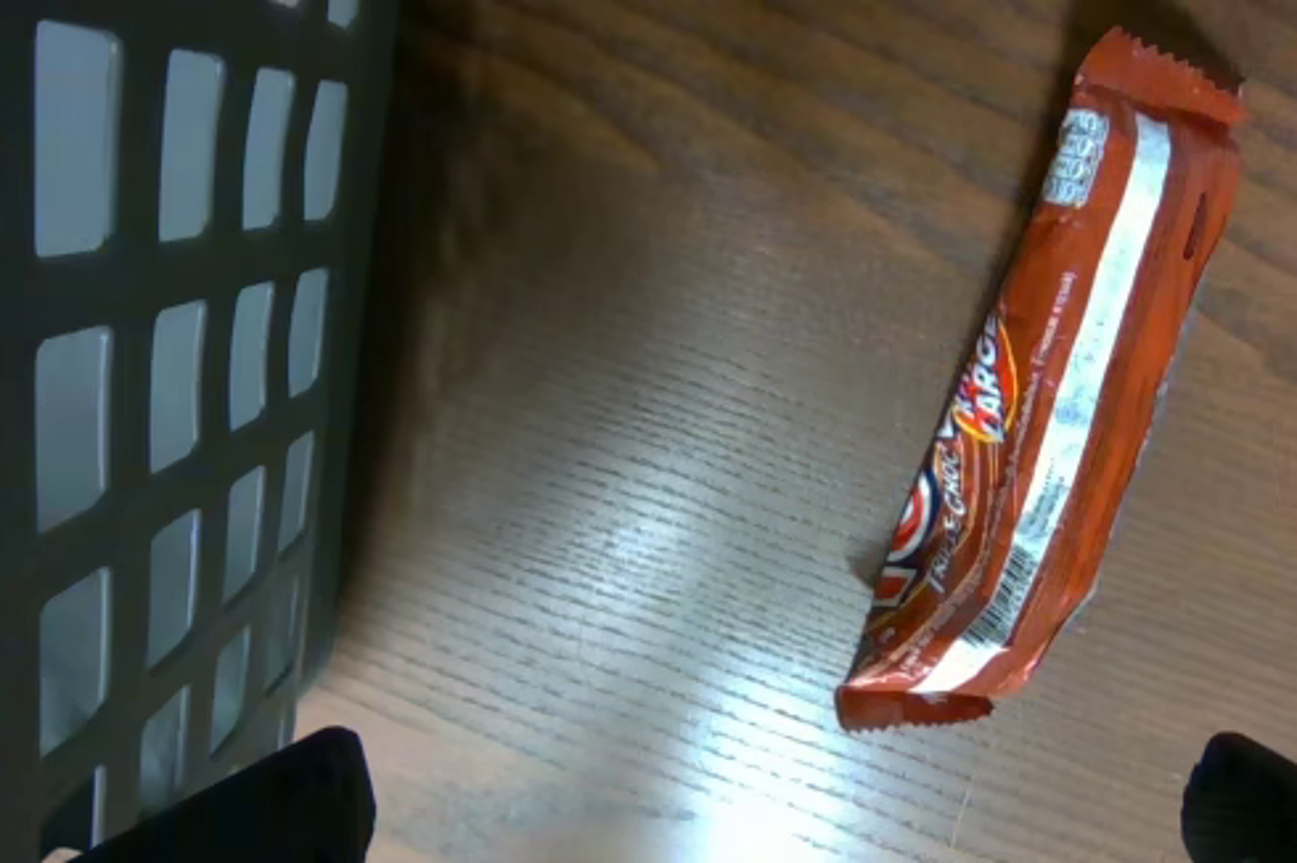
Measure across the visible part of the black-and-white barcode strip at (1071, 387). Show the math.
Actual span ≈ 13.6 cm
Edges: (955, 687), (1169, 134)
Span in pixels = sqrt((1169 - 955)^2 + (687 - 134)^2) = 593 px
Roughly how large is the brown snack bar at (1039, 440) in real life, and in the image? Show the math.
Actual span ≈ 16.5 cm
Edges: (932, 720), (1184, 65)
Span in pixels = sqrt((1184 - 932)^2 + (720 - 65)^2) = 702 px
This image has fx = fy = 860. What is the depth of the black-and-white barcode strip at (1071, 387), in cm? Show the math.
Depth = focal length * actual span / span in pixels = 860 * 13.6 / 593 = 19.7 cm
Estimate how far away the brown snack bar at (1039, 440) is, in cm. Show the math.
Depth = focal length * actual span / span in pixels = 860 * 16.5 / 702 = 20.2 cm
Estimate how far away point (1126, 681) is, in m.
0.25
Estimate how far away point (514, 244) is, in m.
0.22
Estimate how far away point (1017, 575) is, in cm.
20.5
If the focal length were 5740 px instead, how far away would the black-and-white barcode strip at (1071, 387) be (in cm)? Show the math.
Depth = focal length * actual span / span in pixels = 5740 * 13.6 / 593 = 131.6 cm
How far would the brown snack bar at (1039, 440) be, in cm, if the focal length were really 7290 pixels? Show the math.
Depth = focal length * actual span / span in pixels = 7290 * 16.5 / 702 = 171.3 cm
